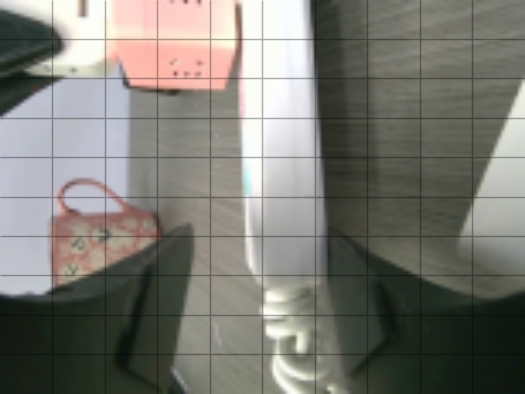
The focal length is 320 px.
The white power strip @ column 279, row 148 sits 14 centimetres from the camera.
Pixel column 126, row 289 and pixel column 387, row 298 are 6 centimetres apart.
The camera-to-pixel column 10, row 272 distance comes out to 52 centimetres.
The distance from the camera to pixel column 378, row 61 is 16 centimetres.
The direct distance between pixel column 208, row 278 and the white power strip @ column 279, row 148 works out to 22 centimetres.
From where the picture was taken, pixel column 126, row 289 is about 8 centimetres away.
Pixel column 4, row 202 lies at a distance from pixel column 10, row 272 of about 12 centimetres.
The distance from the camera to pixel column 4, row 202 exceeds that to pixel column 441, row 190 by 36 centimetres.
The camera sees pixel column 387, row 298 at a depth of 8 centimetres.
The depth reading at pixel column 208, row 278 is 32 centimetres.
